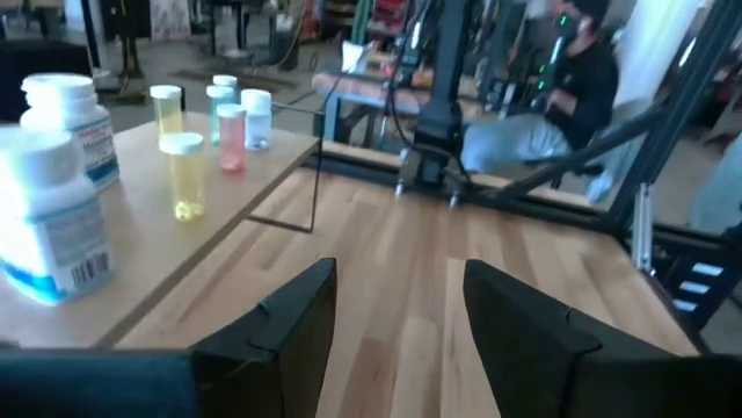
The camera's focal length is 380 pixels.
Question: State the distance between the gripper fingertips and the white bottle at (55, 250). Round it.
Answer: Close to 18 cm.

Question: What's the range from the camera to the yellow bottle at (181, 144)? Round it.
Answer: Depth: 26 cm.

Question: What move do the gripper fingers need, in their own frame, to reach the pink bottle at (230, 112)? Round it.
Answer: Shift 14 cm to the left, 2 cm up and 25 cm forward.

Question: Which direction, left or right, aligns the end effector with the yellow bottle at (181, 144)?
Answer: Confirmed: left.

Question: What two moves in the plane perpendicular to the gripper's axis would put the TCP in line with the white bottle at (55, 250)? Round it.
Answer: To center the white bottle at (55, 250) on the tool axis, the gripper moves 16 cm to the left and 2 cm down.

